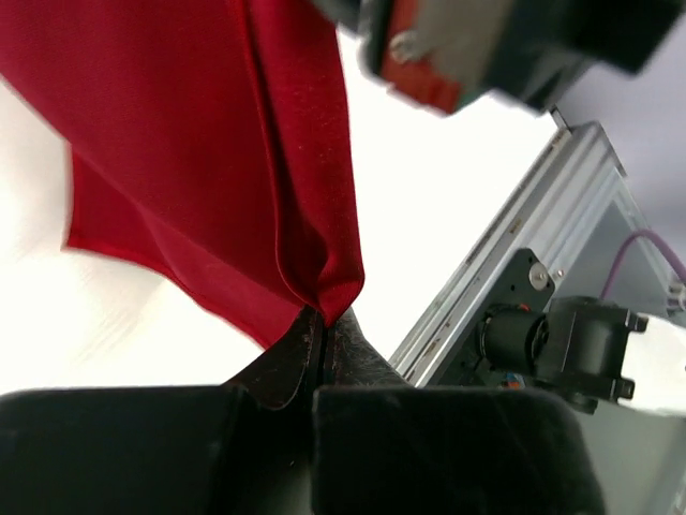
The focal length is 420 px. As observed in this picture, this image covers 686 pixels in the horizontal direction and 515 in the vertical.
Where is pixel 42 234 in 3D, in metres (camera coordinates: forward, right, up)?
(0.259, -0.189, 0.018)

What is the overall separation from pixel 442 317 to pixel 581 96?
32.2 centimetres

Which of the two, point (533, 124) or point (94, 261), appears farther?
point (533, 124)

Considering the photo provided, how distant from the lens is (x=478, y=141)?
0.432 m

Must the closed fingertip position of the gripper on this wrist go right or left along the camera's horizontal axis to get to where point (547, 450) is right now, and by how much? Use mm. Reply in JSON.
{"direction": "right", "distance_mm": 21}

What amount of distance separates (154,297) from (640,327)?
1.125ft

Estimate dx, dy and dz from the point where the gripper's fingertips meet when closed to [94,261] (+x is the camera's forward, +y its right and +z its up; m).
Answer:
(0.123, -0.159, 0.018)

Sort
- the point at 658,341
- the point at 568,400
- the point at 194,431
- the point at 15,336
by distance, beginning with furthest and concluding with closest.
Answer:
the point at 568,400 > the point at 658,341 > the point at 15,336 > the point at 194,431

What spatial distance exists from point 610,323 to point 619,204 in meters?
0.313

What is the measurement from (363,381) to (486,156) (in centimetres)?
40.9

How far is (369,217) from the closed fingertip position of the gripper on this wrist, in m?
0.229

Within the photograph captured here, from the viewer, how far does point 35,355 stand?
0.258 meters

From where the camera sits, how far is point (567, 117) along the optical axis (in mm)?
523

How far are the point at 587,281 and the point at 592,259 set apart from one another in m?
0.029

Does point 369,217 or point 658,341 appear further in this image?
point 369,217

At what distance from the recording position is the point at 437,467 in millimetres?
30

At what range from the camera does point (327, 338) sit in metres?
0.106

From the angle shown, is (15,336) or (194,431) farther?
(15,336)

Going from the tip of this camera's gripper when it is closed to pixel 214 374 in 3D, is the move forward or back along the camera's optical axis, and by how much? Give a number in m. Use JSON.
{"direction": "forward", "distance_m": 0.160}

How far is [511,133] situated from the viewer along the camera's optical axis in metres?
0.455

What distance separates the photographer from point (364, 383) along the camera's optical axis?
77 millimetres

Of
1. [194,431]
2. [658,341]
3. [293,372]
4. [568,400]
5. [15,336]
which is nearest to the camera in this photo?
[194,431]

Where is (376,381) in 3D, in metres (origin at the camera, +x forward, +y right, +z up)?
(0.078, 0.006, -0.022)

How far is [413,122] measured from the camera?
0.392 m

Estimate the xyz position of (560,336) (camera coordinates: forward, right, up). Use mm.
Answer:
(330, 169, -58)

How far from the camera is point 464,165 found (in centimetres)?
42.3

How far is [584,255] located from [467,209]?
19.5cm
